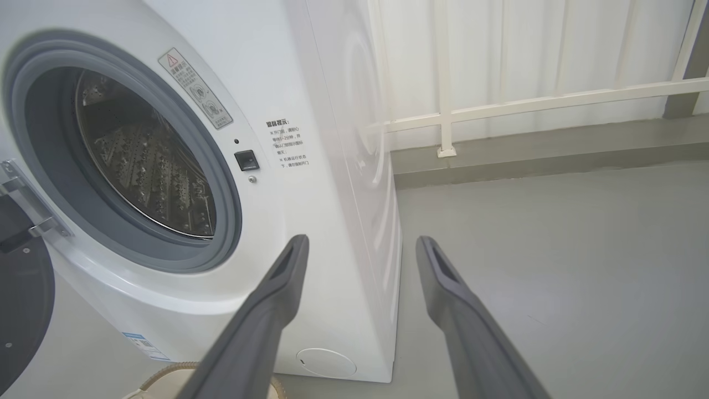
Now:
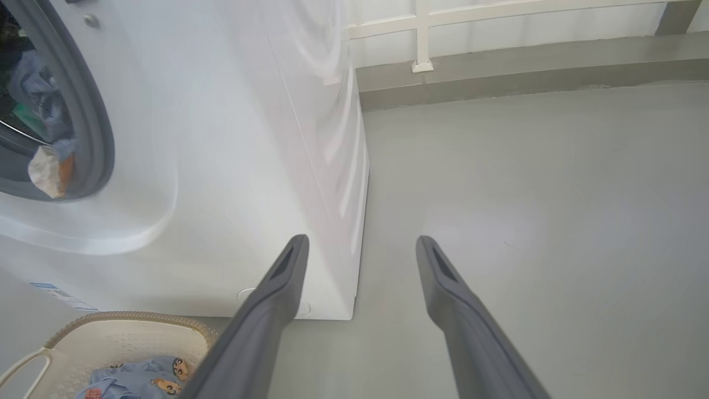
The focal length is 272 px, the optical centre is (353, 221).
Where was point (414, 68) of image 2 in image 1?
[439, 154]
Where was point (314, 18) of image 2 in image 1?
[370, 151]
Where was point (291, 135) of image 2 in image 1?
[358, 239]
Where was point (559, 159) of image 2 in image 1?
[577, 237]
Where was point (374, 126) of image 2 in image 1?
[406, 204]
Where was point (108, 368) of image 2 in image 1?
out of view
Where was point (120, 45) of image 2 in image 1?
[264, 189]
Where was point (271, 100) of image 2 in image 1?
[351, 221]
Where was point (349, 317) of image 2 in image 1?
[388, 379]
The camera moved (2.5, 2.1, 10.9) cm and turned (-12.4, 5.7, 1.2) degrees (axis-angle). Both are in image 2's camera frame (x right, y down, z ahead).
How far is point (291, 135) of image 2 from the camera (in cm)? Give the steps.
Match in image 1: (358, 239)
Lens distortion: small
Without the rotation = (358, 239) rotated by (12.4, -5.7, -1.2) degrees = (330, 180)
Disparity in y = 180 - 135 = 45 px
Pixels from centre = 180 - 221 = -41 px
Depth = (focal length * move down - pixels from centre * move ahead) / disparity = (272 * 2.1 - (-41) * 10.9) / 45 = (571.2 - (-446.9)) / 45 = 1018.1 / 45 = 22.6 cm
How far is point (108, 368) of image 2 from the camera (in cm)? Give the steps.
Match in image 1: out of view, so can't triangulate
Depth by eye: about 40.3 cm
